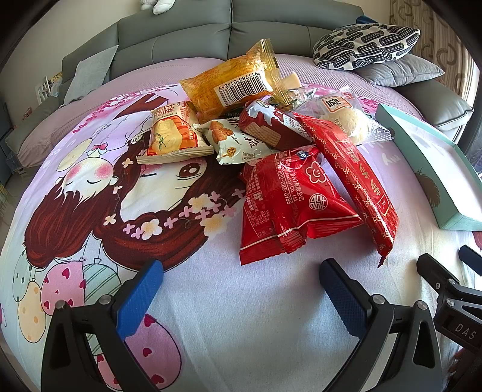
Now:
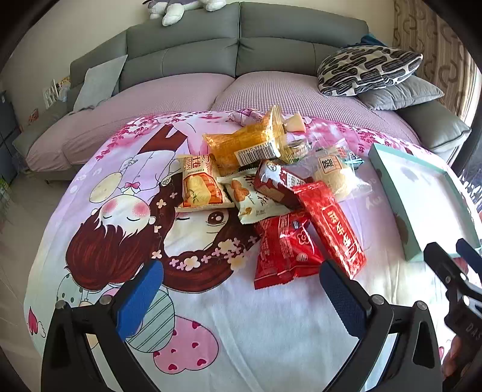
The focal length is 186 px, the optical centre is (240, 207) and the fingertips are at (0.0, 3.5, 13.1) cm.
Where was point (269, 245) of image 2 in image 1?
[262, 184]
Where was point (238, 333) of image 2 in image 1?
[214, 339]
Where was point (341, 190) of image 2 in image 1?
[355, 132]
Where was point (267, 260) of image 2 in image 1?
[258, 210]
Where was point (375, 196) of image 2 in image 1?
[391, 154]
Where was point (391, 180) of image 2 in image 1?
[408, 136]
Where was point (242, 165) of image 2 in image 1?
[225, 107]
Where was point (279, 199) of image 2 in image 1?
[274, 143]
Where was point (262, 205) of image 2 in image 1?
[251, 147]
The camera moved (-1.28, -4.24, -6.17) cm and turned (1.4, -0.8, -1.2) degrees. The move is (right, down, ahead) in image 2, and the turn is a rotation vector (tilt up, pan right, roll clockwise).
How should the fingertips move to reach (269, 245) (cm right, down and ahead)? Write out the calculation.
Match in image 1: (262, 184)
Lens distortion: small
Without the rotation = (262, 184) rotated by (-1.4, 0.8, 1.2) degrees = (265, 189)
Shift in y = 189 - 245 = -56 px
Pixels from centre = 189 - 207 = -18 px
Depth = (focal length * move down - pixels from centre * move ahead) / shift = (186 * (-4.24) - (-18) * (-6.17)) / (-56) = (-788.64 - 111.06) / (-56) = -899.7 / (-56) = 16.1 cm
Right of the camera = (x - centre x) * depth / focal length = (269 - 240) * 16.1 / 186 = 2.5 cm
Down from the camera = (y - centre y) * depth / focal length = (245 - 207) * 16.1 / 186 = 3.3 cm
From the fingertips = (right, down, depth) - fingertips = (2.5, 3.3, 16.1) - (0.0, 3.5, 13.1) = (2.5, -0.2, 3.0) cm
Between the fingers? no
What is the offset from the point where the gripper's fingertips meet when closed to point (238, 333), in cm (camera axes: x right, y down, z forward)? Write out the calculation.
Match in image 1: (214, 339)
Lens distortion: too large to triangulate
Estimated depth: about 14.0 cm
Right of the camera: about -0.1 cm
Down from the camera: about 11.4 cm
From the fingertips = (right, down, depth) - fingertips = (-0.1, 11.4, 14.0) - (0.0, 3.5, 13.1) = (-0.1, 7.9, 0.9) cm
Between the fingers? no
